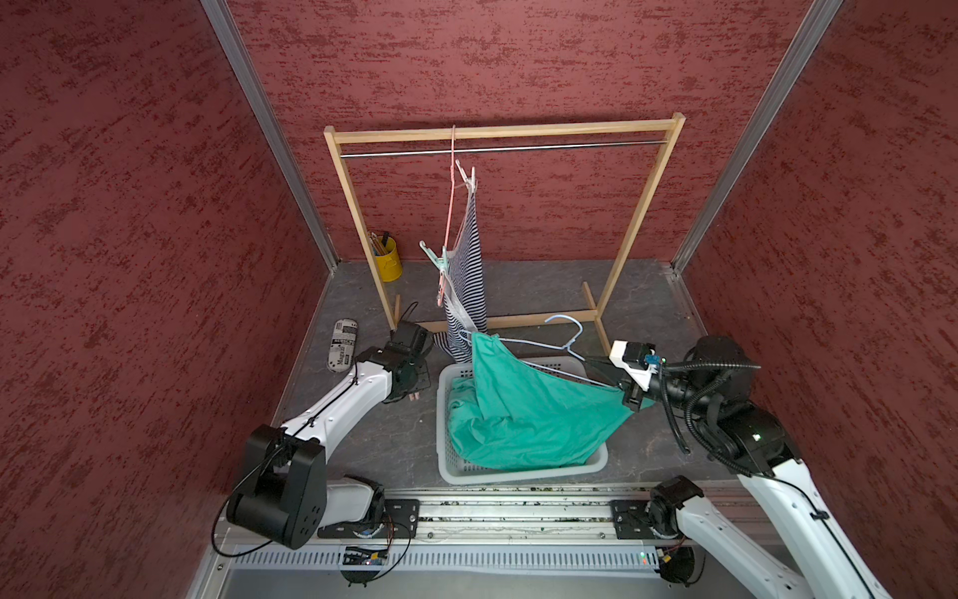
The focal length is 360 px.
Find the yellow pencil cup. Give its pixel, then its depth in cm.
(390, 270), 113.3 cm
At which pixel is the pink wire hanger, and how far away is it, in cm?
(440, 291), 59.2 cm
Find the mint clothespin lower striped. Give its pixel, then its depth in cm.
(442, 263), 60.7 cm
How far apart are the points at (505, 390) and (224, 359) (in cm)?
59.7
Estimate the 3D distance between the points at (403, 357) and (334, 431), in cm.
18.3
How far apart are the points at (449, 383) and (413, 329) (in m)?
0.227
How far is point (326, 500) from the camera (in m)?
0.460
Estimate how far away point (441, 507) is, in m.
0.769
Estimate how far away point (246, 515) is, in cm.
42.3
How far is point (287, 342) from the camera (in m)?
1.004
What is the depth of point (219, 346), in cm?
75.0
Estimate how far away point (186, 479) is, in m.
0.672
